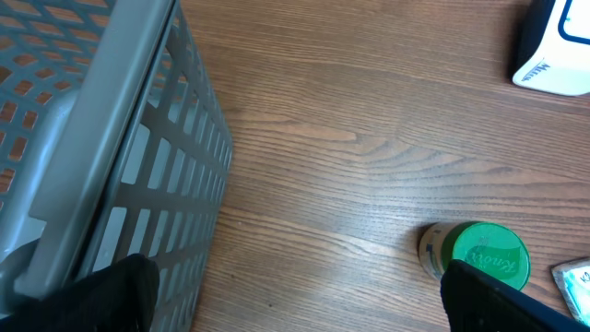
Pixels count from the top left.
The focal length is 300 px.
What's the camera depth reading for pixel (278, 160)?
365 mm
What's the camera depth reading for pixel (135, 286)?
88 mm
What's the camera depth reading for pixel (513, 183)?
348 mm
What's the camera depth reading for pixel (174, 166)?
174 mm
What's the camera depth reading for pixel (48, 278)?
75 mm
What's the camera depth reading for pixel (230, 310)?
336 mm
Looking at this photo, what's the depth of pixel (448, 159)?
357 mm
Not the pixel distance, the real one: how far is pixel (513, 183) from pixel (278, 160)?
279 mm
